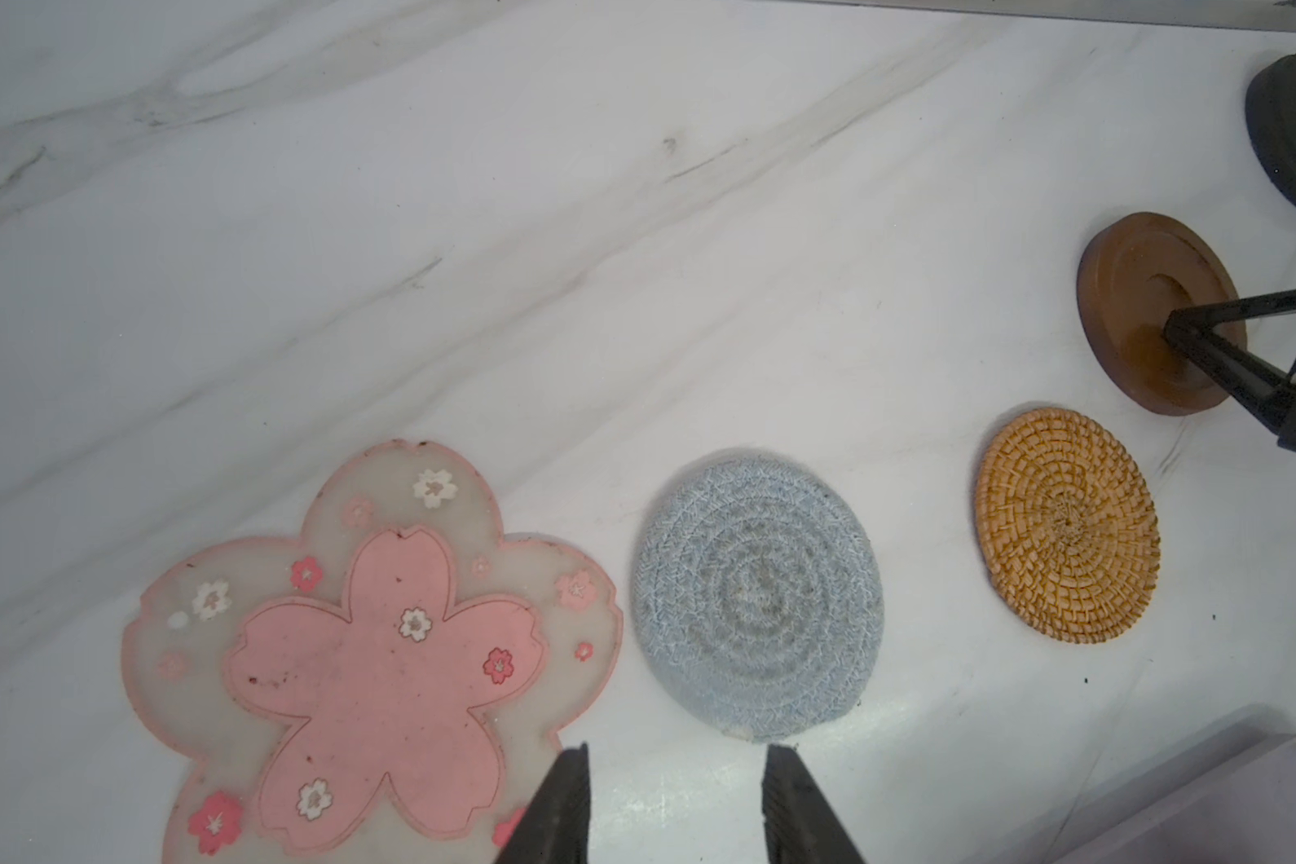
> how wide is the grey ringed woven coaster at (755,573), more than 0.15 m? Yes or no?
no
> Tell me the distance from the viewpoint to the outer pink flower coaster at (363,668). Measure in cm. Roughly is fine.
roughly 19 cm
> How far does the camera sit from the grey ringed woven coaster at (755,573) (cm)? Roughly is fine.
roughly 22 cm
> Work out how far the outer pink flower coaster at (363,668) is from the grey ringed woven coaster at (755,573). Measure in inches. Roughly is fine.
roughly 6 in
